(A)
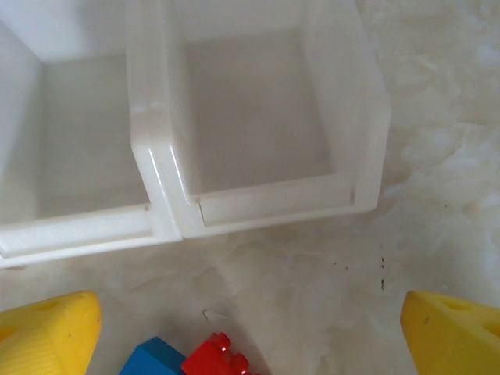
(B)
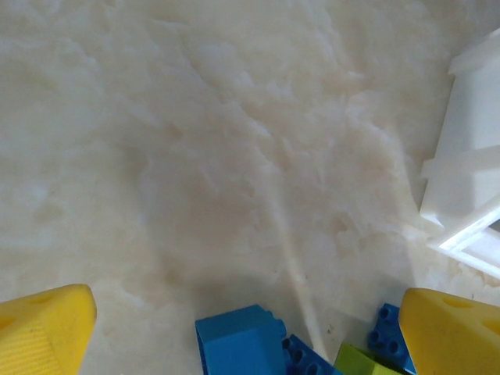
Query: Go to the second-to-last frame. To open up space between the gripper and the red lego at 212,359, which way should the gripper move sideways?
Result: Right.
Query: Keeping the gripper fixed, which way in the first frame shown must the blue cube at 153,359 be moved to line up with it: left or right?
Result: Right.
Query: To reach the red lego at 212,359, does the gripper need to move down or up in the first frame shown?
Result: Down.
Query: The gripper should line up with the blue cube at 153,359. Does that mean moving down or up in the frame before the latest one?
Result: Down.
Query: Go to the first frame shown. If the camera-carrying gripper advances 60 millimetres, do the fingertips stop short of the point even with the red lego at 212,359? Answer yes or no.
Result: No.
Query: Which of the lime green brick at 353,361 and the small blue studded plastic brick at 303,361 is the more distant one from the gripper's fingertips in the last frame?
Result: The lime green brick.
